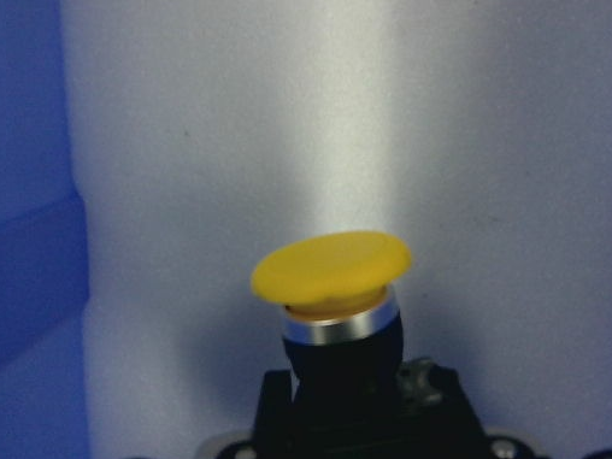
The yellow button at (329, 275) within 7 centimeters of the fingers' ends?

Yes

